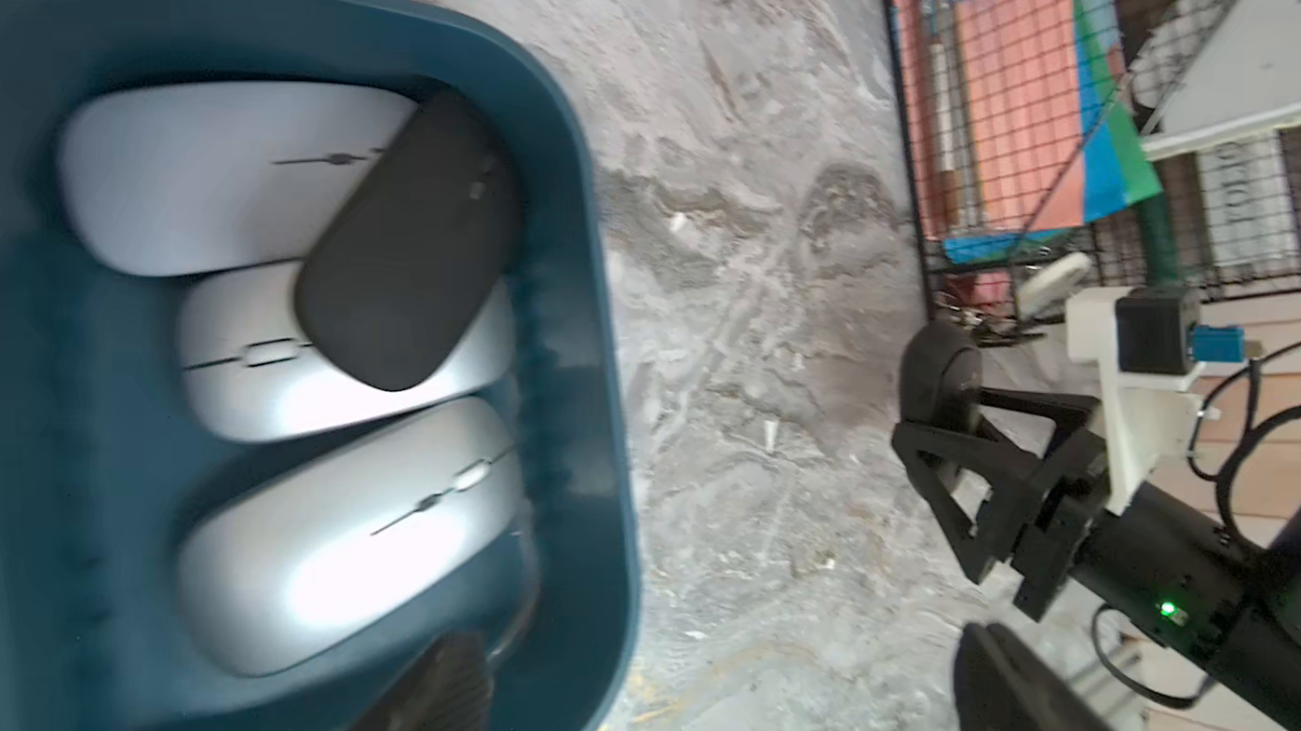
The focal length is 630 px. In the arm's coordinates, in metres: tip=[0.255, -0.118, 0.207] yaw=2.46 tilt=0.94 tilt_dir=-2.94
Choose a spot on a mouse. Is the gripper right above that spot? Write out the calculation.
Mouse: pixel (356, 531)
Going straight down, the gripper lands at: (403, 525)
Error right in the image ≈ -0.015 m
Error up in the image ≈ -0.001 m
Image right, in the arm's axes = (cos(yaw), sin(yaw)) = (cos(2.46), sin(2.46)) = (-0.777, 0.630)
Image up, in the arm's axes = (-sin(yaw), cos(yaw)) = (-0.630, -0.777)
Move = error right * image right + error up * image up = -0.015 * (-0.777, 0.630) + (-0.001) * (-0.630, -0.777) = (0.012, -0.009) m
Goal = tip + move = (0.255, -0.118) + (0.012, -0.009) = (0.267, -0.127) m
Distance to move = sqrt(0.012^2 + (-0.009)^2) = 0.015 m
Lined up (within 0.02 m)? 0.015 < 0.02, so yes
